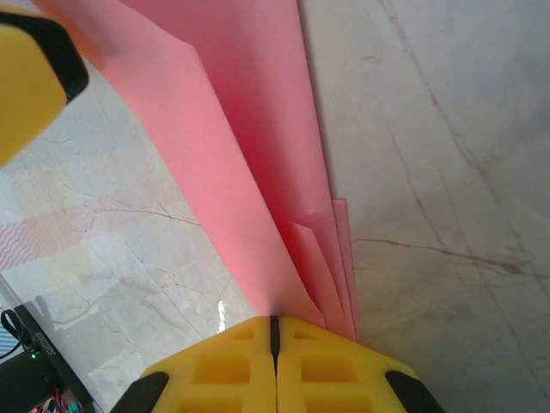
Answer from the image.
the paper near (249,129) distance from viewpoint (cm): 7.5
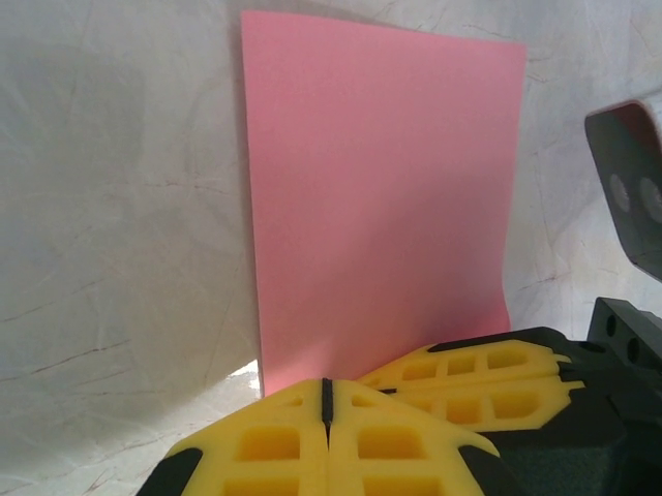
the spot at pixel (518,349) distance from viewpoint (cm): 11.0
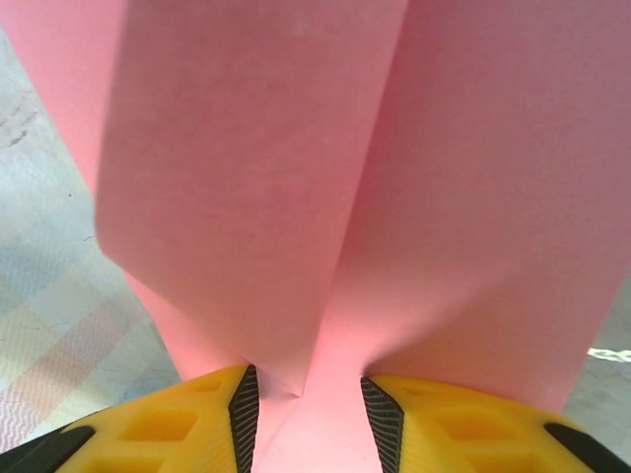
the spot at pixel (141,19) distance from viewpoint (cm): 5.6
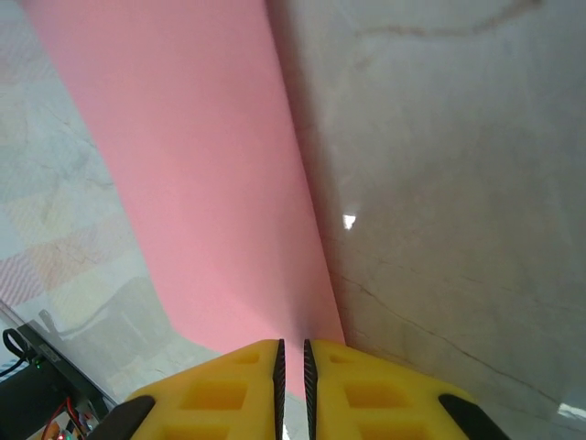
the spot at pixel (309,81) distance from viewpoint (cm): 6.8
